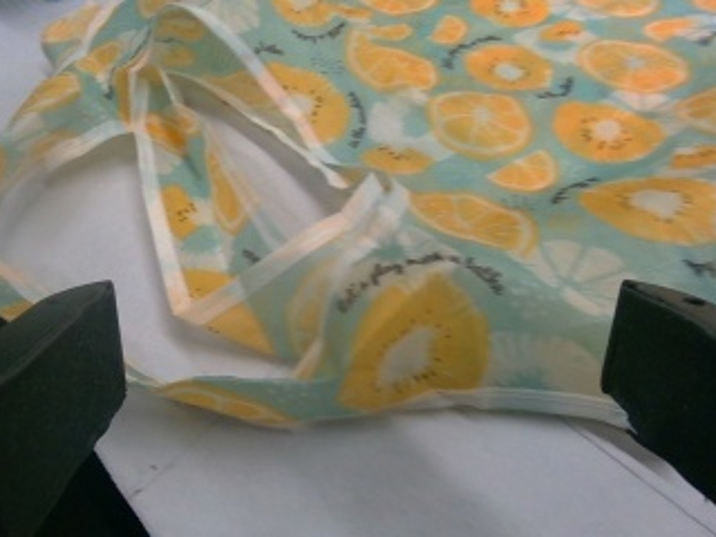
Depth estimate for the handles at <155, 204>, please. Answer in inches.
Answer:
7.5 in.
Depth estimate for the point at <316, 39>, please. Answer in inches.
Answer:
9.7 in.
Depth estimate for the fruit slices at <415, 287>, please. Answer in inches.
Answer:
5.3 in.
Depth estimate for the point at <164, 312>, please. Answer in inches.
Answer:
6.9 in.
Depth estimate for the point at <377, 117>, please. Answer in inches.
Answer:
9.1 in.
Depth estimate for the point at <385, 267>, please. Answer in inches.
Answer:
5.5 in.
